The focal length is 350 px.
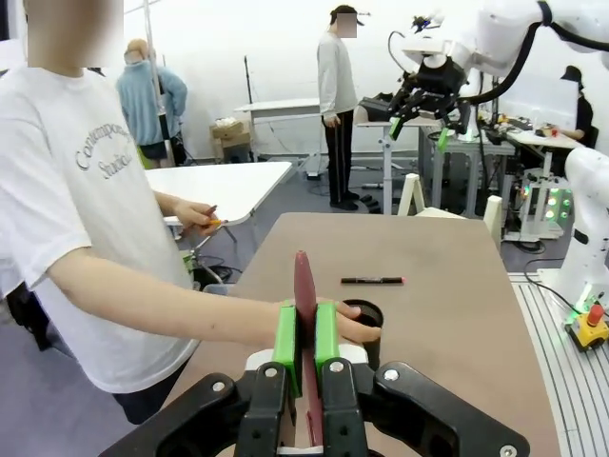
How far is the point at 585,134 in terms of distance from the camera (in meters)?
2.072

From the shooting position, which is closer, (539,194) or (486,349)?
(486,349)

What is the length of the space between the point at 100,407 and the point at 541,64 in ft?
16.629

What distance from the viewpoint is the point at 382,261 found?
78.0 cm

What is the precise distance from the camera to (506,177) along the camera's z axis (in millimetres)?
2310

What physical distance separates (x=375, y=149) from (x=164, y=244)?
149.31 inches

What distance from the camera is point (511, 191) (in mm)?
2429

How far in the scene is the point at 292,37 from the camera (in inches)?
149.15

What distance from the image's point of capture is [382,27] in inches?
137.37

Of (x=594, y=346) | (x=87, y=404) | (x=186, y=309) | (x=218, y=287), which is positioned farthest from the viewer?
(x=218, y=287)

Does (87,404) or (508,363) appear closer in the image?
(508,363)

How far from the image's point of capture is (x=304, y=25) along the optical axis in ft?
12.077

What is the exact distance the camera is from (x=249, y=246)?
277.1 cm

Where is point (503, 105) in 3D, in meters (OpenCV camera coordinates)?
(1.584, -1.051, 2.296)

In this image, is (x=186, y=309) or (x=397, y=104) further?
(x=397, y=104)

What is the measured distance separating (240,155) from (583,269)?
3895mm

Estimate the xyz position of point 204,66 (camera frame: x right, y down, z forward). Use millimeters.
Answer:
(-1390, -2351, 4214)

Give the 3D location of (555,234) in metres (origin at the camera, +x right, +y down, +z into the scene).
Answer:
(1.971, -0.019, 2.222)

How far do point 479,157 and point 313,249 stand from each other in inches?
74.81

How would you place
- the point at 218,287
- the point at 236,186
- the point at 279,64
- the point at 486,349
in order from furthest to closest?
the point at 279,64, the point at 218,287, the point at 236,186, the point at 486,349

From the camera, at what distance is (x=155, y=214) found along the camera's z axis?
620 mm

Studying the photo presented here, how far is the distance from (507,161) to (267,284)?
7.877ft

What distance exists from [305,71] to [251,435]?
443.3 cm
